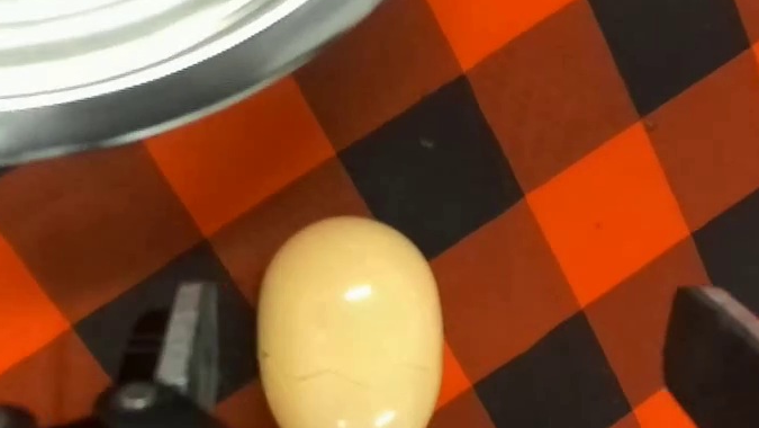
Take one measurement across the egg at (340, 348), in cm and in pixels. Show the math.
Physical size ≈ 4.2 cm
Edges: (259, 348), (443, 348)
Size in pixels = 443 − 259 = 184 px
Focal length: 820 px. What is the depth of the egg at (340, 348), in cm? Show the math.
Distance = focal length × physical size / size in pixels = 820 × 4.2 / 184 = 18.7 cm
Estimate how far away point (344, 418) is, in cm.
18.2
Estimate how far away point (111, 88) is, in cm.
12.0
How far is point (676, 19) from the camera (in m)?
0.23
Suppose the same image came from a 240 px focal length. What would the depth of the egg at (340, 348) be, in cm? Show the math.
Distance = focal length × physical size / size in pixels = 240 × 4.2 / 184 = 5.5 cm
